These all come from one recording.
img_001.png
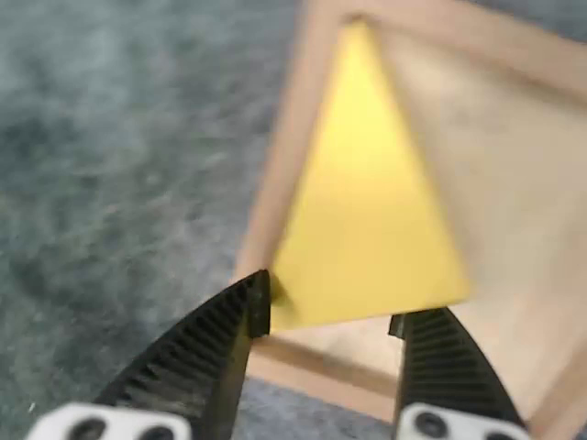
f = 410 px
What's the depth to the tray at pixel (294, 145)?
About 12.8 cm.
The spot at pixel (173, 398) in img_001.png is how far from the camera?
About 8.1 cm.
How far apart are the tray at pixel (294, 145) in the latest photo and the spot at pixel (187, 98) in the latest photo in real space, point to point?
About 3.8 cm.
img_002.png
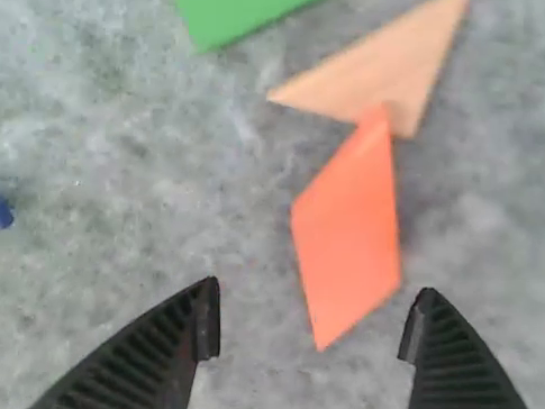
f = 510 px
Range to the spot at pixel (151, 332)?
About 10.4 cm.
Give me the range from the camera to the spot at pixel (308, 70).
About 13.0 cm.
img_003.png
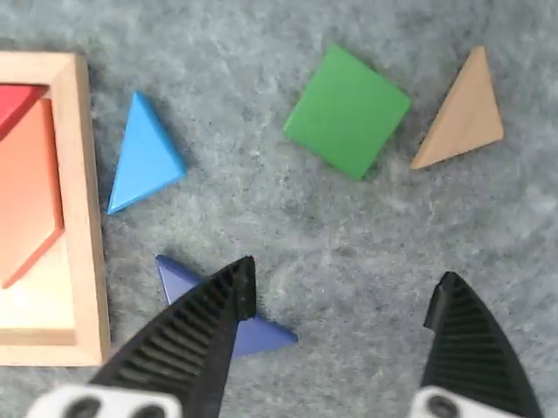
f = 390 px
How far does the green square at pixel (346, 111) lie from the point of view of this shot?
About 14.9 cm.
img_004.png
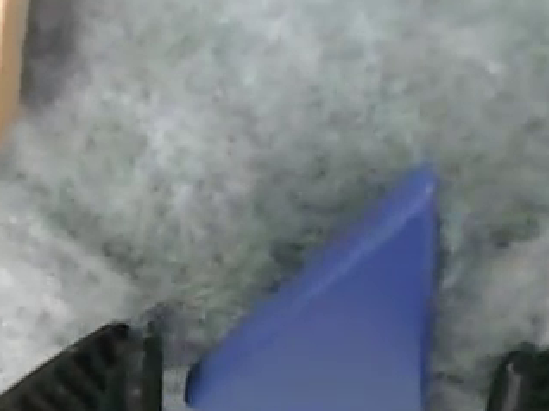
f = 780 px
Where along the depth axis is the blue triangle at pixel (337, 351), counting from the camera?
About 11.4 cm.
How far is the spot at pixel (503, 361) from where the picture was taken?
About 12.1 cm.
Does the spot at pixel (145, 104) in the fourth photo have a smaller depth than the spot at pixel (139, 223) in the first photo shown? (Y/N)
Y.
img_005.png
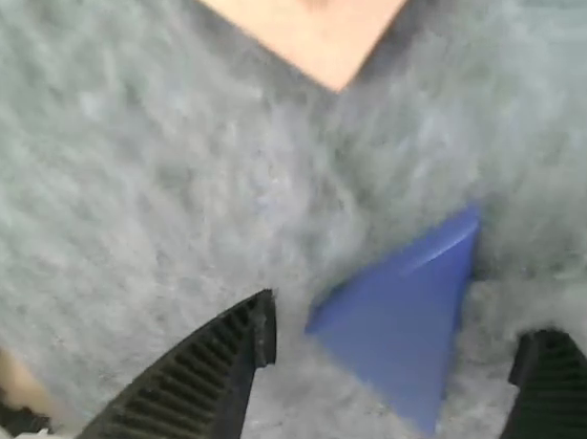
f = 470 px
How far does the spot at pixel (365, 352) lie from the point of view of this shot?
About 12.4 cm.
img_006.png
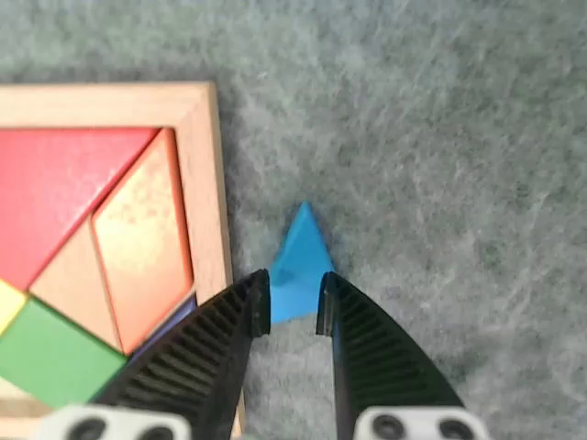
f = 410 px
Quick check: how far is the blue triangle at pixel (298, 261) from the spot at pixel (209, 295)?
About 3.1 cm.
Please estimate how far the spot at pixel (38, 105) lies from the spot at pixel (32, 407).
About 11.6 cm.
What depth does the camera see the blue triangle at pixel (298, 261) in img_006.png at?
About 13.3 cm.
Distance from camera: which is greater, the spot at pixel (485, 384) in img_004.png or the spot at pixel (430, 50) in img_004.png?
The spot at pixel (485, 384) in img_004.png.
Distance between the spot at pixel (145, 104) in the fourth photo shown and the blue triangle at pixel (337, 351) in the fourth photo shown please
About 4.5 cm.
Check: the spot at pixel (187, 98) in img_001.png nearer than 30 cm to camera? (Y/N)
Y.
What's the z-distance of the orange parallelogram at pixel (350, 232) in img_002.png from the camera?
About 13.9 cm.
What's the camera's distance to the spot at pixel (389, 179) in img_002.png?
About 13.3 cm.
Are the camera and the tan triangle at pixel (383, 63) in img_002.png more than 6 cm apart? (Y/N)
Y.
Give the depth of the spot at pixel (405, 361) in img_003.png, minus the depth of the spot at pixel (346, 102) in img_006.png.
6.2 cm.
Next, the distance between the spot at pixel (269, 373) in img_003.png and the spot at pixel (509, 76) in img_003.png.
About 16.1 cm.
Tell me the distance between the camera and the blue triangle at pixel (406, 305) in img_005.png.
About 11.3 cm.
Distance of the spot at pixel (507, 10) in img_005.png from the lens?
About 8.5 cm.
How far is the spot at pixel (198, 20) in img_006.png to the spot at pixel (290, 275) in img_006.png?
About 7.9 cm.
